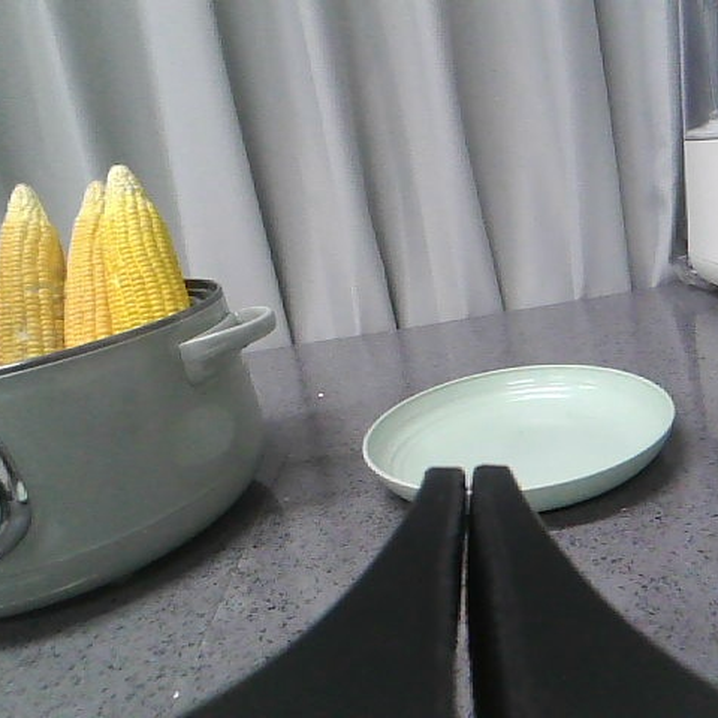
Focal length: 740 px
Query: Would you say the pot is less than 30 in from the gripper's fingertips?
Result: yes
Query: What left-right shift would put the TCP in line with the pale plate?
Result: right: 2.9 in
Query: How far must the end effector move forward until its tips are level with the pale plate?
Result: 13.3 in
